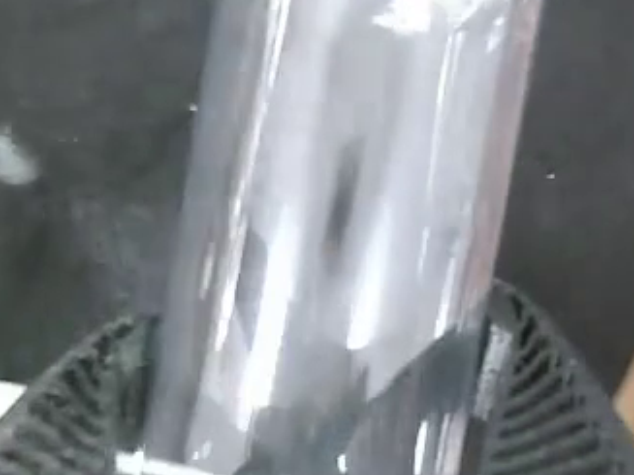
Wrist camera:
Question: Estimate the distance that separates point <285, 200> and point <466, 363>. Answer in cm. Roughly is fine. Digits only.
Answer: 4

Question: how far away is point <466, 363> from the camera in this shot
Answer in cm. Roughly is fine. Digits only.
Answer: 14

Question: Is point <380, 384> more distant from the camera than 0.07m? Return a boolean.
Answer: True

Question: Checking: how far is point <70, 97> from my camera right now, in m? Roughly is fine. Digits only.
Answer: 0.18

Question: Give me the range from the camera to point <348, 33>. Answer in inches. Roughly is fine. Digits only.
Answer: 5

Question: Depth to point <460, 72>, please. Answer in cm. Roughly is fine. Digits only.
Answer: 13

